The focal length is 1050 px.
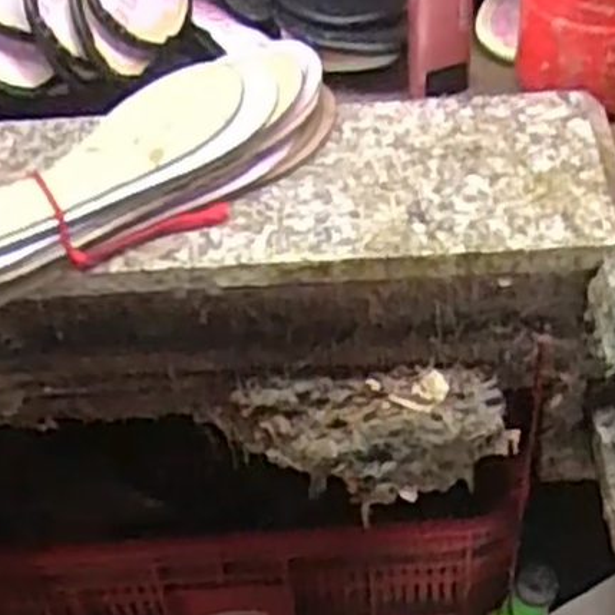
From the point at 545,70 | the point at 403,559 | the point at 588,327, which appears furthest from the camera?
the point at 403,559

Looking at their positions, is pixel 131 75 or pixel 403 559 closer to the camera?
pixel 131 75

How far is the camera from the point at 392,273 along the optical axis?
0.593 m

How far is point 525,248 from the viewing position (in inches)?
22.83

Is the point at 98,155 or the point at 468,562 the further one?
the point at 468,562

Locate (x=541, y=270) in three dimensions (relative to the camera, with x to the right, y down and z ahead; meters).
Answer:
(0.132, -0.021, 0.587)

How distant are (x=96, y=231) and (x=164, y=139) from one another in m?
0.067

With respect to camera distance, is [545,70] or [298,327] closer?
[298,327]

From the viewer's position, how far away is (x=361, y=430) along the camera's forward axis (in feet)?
2.011

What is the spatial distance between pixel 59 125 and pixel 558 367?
0.351m

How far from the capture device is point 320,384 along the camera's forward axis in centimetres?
62.8

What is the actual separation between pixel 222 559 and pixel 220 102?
396 millimetres

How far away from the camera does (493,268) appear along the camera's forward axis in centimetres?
58.7

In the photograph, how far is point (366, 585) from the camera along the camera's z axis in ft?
2.918

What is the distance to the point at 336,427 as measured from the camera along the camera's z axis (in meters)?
0.620

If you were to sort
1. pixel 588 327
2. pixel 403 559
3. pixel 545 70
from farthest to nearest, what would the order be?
1. pixel 403 559
2. pixel 545 70
3. pixel 588 327

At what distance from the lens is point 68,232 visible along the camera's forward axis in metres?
0.578

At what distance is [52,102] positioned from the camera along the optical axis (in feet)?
2.365

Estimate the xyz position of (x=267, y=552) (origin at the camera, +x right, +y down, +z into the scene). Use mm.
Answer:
(-33, 201, 857)

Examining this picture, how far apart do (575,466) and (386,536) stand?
0.712 ft

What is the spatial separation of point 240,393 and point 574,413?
0.211m

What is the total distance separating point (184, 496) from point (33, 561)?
130 millimetres

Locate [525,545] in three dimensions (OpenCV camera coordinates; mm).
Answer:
(187, 204, 881)
